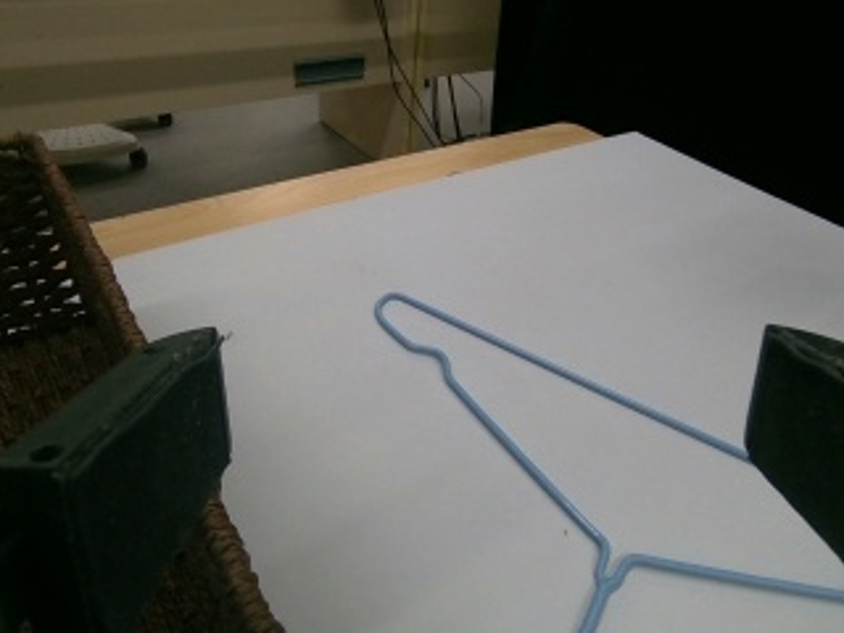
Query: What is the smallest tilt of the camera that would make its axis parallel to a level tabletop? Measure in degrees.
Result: 39°
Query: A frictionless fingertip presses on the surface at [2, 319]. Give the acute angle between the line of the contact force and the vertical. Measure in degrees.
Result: 86°
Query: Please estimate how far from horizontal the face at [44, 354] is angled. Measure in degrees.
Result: 1°
